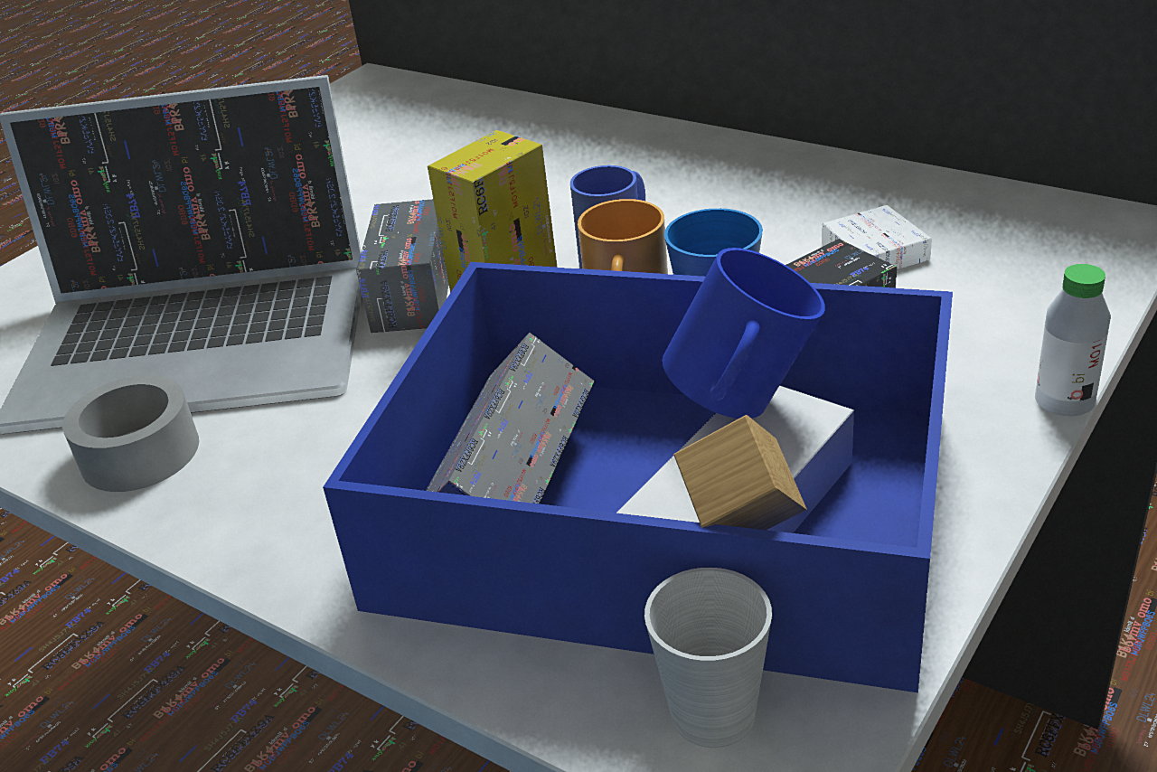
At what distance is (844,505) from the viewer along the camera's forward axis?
38.11 inches

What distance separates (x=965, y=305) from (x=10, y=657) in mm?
1622

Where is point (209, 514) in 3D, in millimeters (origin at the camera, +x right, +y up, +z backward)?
(-303, -106, -1038)

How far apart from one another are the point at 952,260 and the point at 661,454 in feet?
1.32

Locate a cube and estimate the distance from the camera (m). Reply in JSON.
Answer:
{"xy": [739, 478], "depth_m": 0.789}

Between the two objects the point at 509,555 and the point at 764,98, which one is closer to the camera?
the point at 509,555

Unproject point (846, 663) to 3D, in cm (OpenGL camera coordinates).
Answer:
(17.4, -18.1, -82.4)

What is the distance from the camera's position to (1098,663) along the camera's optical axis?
1.66 m

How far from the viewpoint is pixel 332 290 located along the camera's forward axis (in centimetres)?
128.9

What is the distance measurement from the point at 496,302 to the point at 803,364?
0.27 meters

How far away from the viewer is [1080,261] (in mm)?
1219

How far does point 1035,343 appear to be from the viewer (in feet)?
3.67

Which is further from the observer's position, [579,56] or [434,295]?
[579,56]

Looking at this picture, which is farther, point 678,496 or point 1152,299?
point 1152,299

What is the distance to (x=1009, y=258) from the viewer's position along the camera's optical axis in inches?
48.62

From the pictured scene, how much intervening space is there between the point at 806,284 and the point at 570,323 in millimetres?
221

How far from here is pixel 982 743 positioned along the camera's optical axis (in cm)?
172.6

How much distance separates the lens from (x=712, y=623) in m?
0.82
